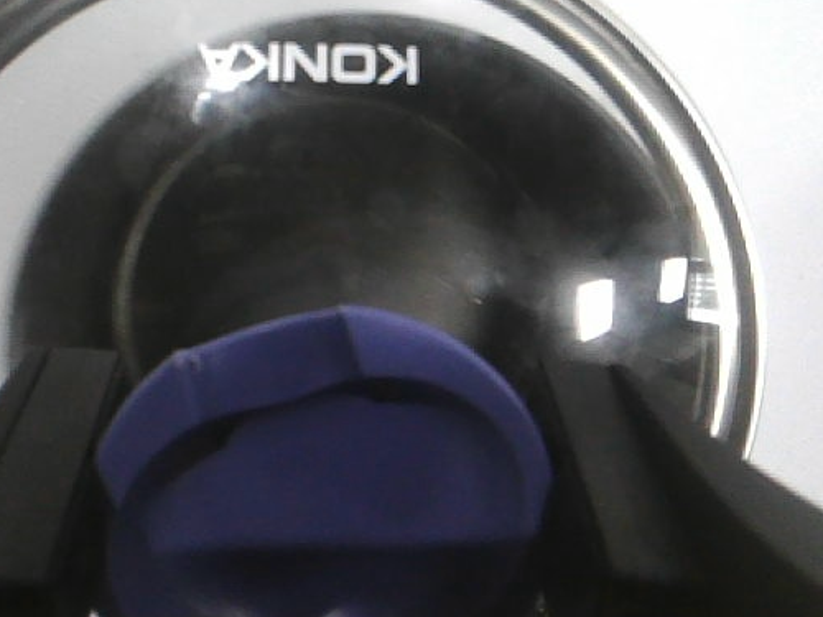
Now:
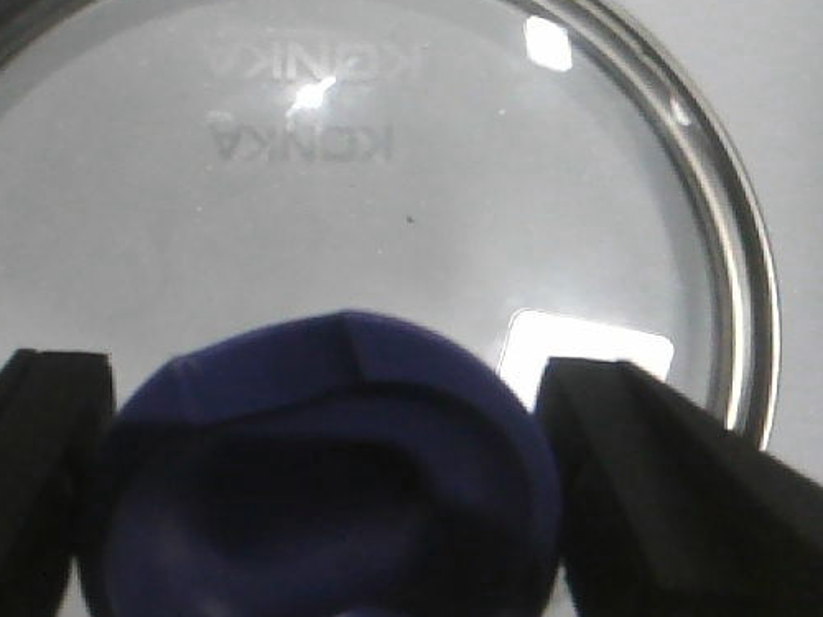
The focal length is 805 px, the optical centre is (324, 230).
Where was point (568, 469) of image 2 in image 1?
on the gripper
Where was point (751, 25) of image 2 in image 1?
out of view
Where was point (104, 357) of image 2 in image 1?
on the gripper
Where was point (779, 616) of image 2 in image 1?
on the gripper
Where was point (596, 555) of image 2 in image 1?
on the gripper
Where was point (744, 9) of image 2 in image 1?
out of view
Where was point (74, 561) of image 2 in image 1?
on the gripper
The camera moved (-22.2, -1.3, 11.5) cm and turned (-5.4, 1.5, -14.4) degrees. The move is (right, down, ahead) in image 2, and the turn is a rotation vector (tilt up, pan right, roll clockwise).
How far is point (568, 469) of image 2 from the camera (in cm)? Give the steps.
Same point in image 1: it moves with the camera, so can't triangulate
Estimated depth ~ 10.0 cm
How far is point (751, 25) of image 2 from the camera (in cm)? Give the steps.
Same point in image 1: out of view, so can't triangulate
Estimated depth ~ 15.1 cm
